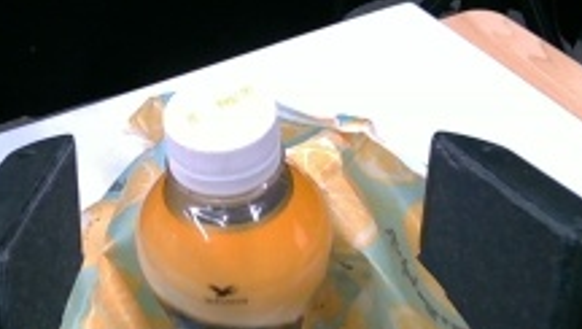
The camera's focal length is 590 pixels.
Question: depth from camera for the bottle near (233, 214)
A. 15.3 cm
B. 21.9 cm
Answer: A.

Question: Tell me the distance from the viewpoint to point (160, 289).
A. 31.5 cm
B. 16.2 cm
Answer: B.

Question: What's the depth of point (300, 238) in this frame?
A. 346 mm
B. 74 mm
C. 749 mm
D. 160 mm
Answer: D.

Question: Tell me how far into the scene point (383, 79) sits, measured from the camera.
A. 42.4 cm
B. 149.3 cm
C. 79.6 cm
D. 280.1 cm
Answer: A.

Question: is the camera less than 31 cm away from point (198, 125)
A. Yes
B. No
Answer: A.

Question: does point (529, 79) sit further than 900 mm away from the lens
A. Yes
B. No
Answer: B.

